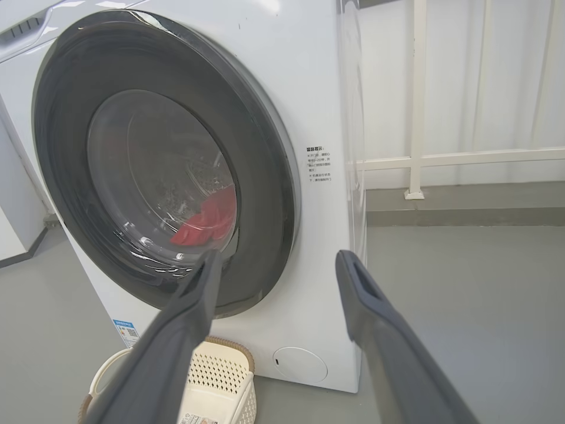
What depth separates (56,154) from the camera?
1.484 ft

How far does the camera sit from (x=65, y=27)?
37.9cm

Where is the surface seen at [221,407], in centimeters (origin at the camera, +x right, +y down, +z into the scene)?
(-12.1, 38.7, 55.5)

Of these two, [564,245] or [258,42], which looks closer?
[258,42]

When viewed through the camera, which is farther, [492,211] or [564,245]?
[492,211]

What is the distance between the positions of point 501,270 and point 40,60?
1119mm

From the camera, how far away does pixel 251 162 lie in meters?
0.344

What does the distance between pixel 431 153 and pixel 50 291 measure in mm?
1528

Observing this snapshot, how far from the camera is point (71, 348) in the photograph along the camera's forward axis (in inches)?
29.74

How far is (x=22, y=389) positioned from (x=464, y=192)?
1487 millimetres

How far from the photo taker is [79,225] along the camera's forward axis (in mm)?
507

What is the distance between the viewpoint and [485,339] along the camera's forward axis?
0.612m

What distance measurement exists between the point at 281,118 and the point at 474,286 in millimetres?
716

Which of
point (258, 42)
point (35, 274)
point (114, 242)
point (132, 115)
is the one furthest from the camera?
point (35, 274)

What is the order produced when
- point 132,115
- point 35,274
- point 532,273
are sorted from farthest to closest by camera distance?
point 35,274 → point 532,273 → point 132,115

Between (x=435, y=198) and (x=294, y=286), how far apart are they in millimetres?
847

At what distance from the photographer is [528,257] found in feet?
2.711

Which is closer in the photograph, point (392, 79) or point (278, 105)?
point (278, 105)

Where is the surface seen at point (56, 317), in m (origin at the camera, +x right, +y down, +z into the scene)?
(-0.752, 0.351, 0.897)

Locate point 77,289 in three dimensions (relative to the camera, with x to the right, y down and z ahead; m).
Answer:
(-0.777, 0.295, 1.034)

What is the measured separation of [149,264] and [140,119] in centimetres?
26.0

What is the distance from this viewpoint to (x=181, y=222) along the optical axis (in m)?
0.559

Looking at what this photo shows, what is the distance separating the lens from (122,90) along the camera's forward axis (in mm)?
388
